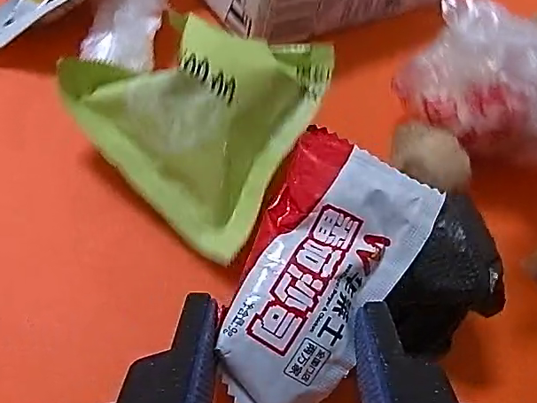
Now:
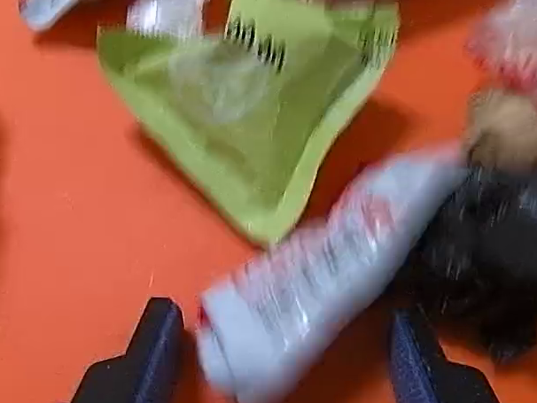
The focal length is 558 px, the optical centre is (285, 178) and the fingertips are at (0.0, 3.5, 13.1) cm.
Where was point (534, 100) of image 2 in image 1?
[454, 134]
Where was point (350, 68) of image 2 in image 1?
[290, 101]
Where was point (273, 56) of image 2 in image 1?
[224, 89]
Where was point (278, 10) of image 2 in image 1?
[229, 46]
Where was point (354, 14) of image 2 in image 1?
[292, 50]
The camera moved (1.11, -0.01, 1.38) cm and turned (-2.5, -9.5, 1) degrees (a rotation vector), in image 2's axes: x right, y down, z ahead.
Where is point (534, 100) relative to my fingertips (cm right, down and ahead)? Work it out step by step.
Same point in image 1: (454, 134)
Lens distortion: too large to triangulate
Depth by eye: about 14.9 cm
Right of the camera: about 7.2 cm
Down from the camera: about -2.3 cm
From the fingertips = (right, down, depth) - fingertips = (7.2, -2.3, 14.9) - (0.0, 3.5, 13.1) = (7.2, -5.8, 1.8) cm
If I closed now, would that point be between the fingertips? no
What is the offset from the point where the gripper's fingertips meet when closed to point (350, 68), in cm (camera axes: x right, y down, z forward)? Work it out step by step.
Same point in image 1: (290, 101)
Lens distortion: small
Corrected for the turn = (290, 101) rotated by (2.5, 9.5, -1) degrees = (382, 74)
Shift in x = 382 - 350 = 32 px
Pixels from centre = 382 - 285 = 97 px
Depth = (focal length * move right - pixels from centre * move ahead) / shift = (558 * 1.11 - 97 * 1.38) / 32 = (619.38 - 133.86) / 32 = 485.52 / 32 = 15.2 cm
Right of the camera = (x - centre x) * depth / focal length = (350 - 285) * 15.2 / 558 = 1.8 cm
Down from the camera = (y - centre y) * depth / focal length = (68 - 178) * 15.2 / 558 = -3.0 cm
From the fingertips = (right, down, depth) - fingertips = (1.8, -3.0, 15.2) - (0.0, 3.5, 13.1) = (1.8, -6.5, 2.1) cm
If I closed now, would that point be between the fingertips? no
